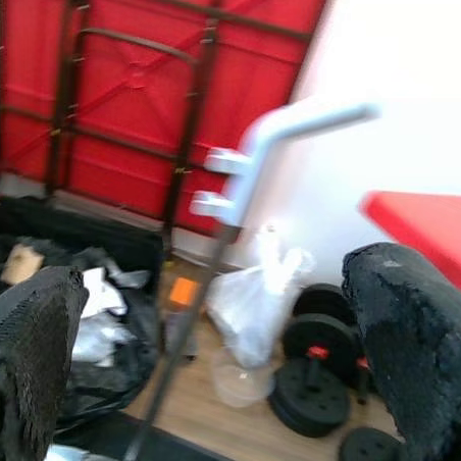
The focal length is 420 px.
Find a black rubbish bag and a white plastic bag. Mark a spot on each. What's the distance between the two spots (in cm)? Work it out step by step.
Black rubbish bag: pixel (81, 247), depth ≈ 111.6 cm
White plastic bag: pixel (250, 302), depth ≈ 122.2 cm
Offset in the image plane ≈ 50.5 cm
Depth offset = 122.2 − 111.6 = 10.6 cm
Distance = √(offset in the image plane² + depth offset²) = √(50.5² + 10.6²) = 51.6 cm
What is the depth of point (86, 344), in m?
0.942
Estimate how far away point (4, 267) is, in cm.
102.4
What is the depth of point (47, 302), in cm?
8.3
